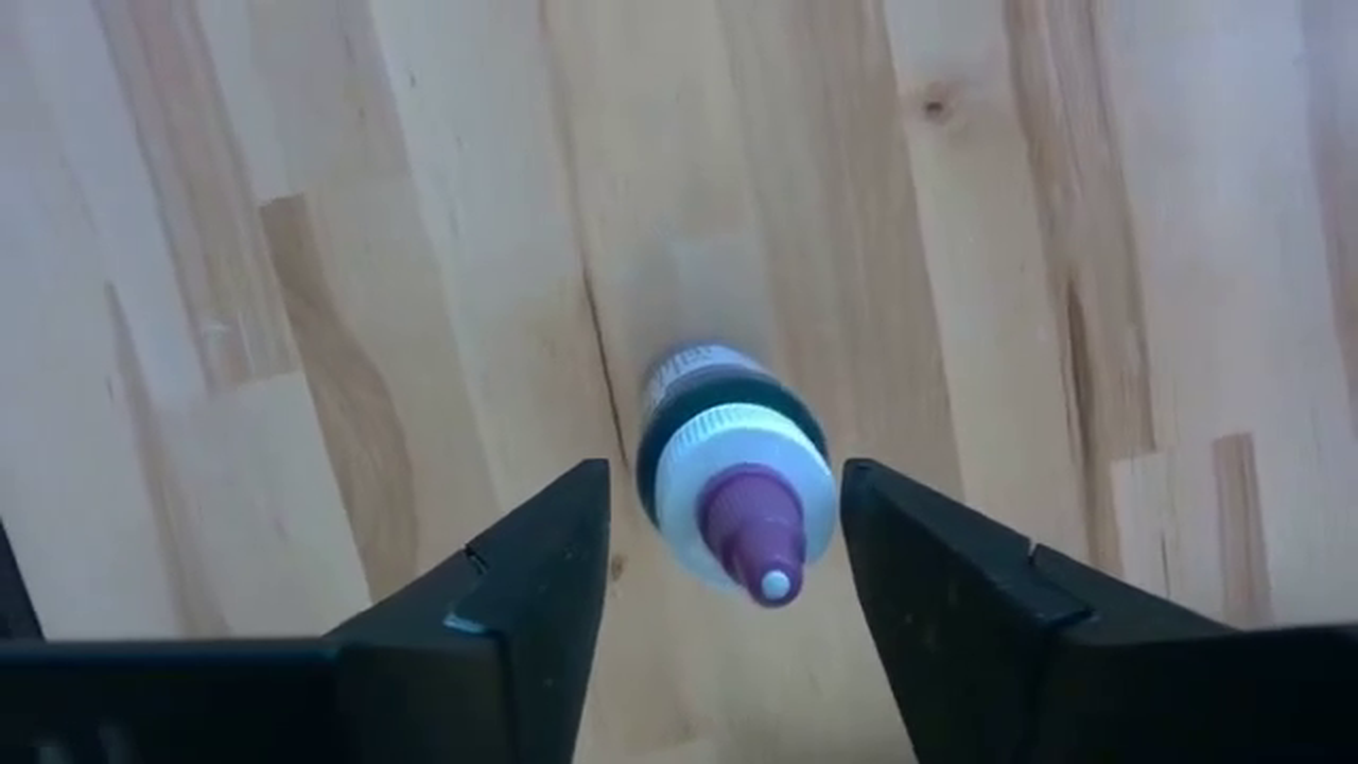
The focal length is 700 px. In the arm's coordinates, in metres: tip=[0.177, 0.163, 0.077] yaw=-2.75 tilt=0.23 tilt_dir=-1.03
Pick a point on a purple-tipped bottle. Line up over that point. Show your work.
Purple-tipped bottle: at (730, 487)
Going straight down, the gripper lands at: (743, 499)
Error right in the picture ≈ -0.003 m
Error up in the picture ≈ 0.004 m
Picture right, in the arm's axes = (cos(yaw), sin(yaw)) = (cos(-2.75), sin(-2.75)) = (-0.924, -0.382)
Picture up, in the arm's axes = (-sin(yaw), cos(yaw)) = (0.382, -0.924)
Move = error right × picture right + error up × picture up = -0.003 × (-0.924, -0.382) + 0.004 × (0.382, -0.924) = (0.004, -0.003) m
New position = tip + move = (0.177, 0.163) + (0.004, -0.003) = (0.181, 0.160) m
Length of the move = √(0.004² + (-0.003)²) = 0.005 m
Lined up before moving (within 0.02 m)? 0.005 < 0.02, so yes
